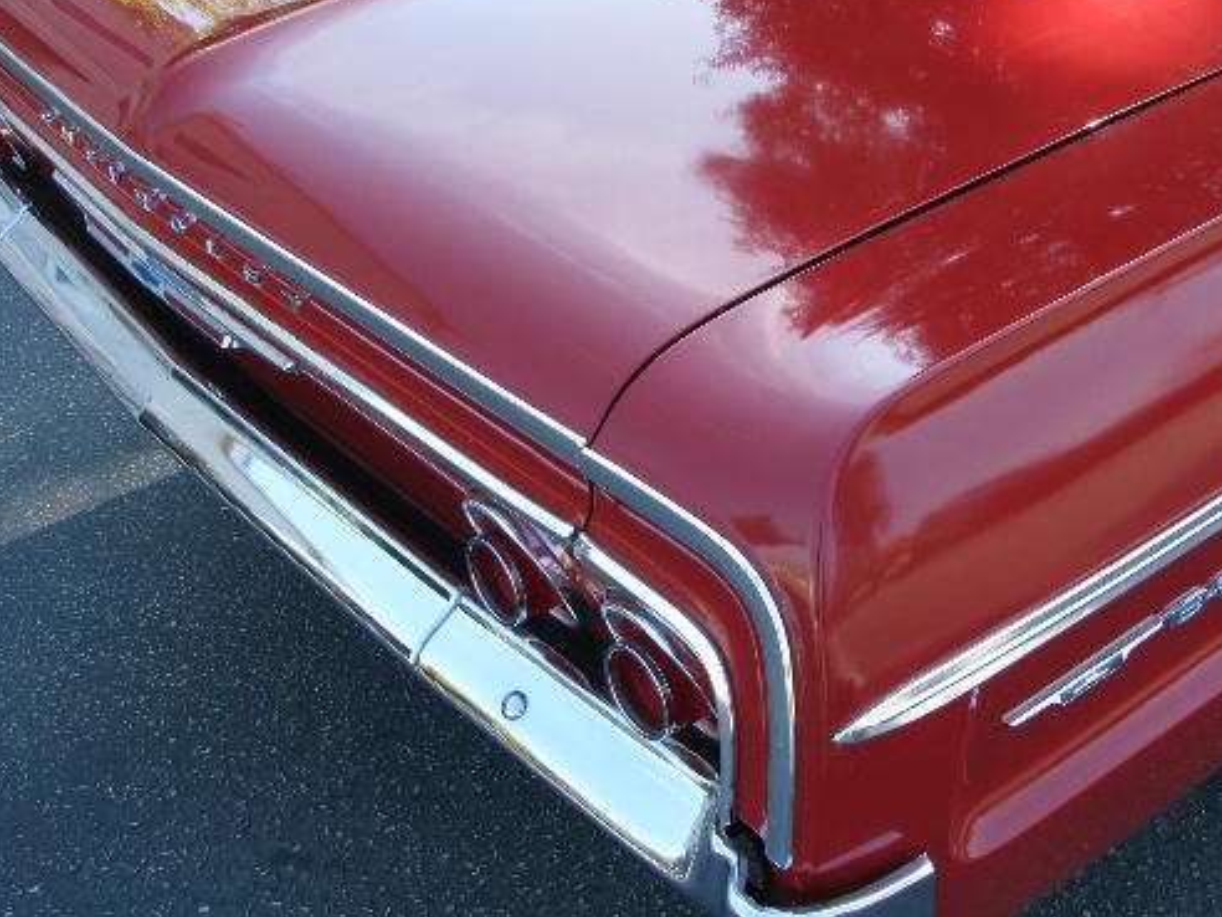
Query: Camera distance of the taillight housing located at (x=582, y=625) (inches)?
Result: 100.3 inches
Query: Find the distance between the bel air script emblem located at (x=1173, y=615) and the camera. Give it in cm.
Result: 244.8 centimetres
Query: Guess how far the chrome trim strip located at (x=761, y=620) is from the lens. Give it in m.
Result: 2.204 metres
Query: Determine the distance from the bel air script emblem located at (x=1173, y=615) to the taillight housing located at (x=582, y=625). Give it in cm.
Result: 61.7 centimetres
